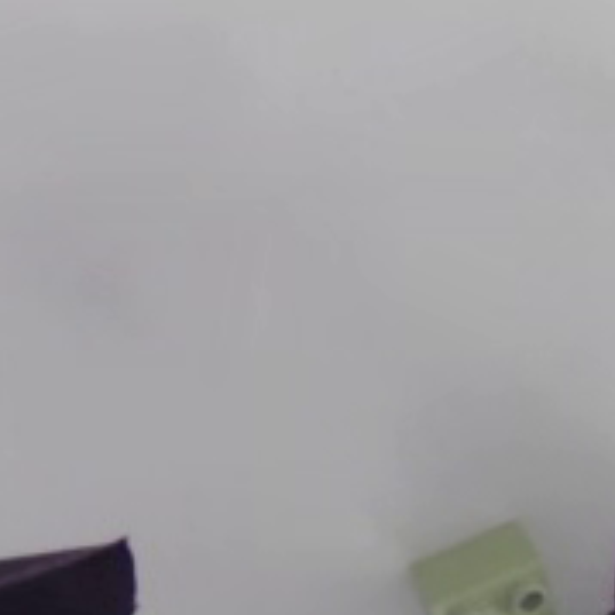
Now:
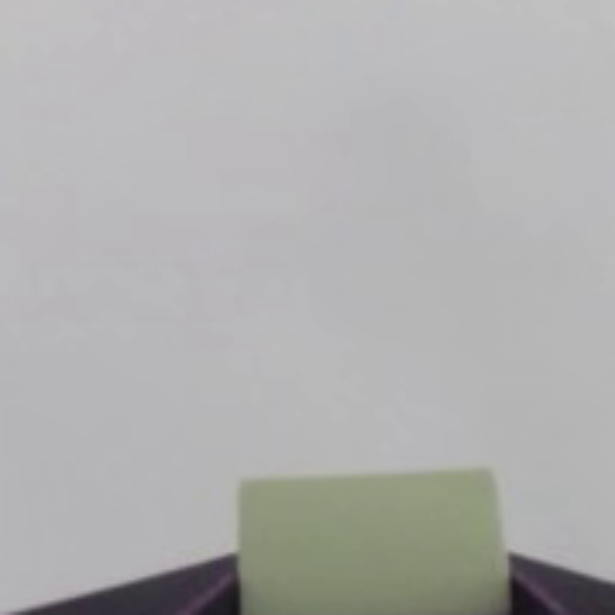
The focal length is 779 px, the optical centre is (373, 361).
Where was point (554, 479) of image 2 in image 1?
out of view
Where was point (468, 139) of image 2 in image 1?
out of view
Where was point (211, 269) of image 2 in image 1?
out of view
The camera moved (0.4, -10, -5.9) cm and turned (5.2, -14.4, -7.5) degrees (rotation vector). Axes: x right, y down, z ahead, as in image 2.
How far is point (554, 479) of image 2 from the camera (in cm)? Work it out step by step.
Same point in image 1: out of view, so can't triangulate
Depth by eye ≈ 20.4 cm
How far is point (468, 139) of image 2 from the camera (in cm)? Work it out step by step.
Same point in image 1: out of view, so can't triangulate
Depth by eye ≈ 18.2 cm
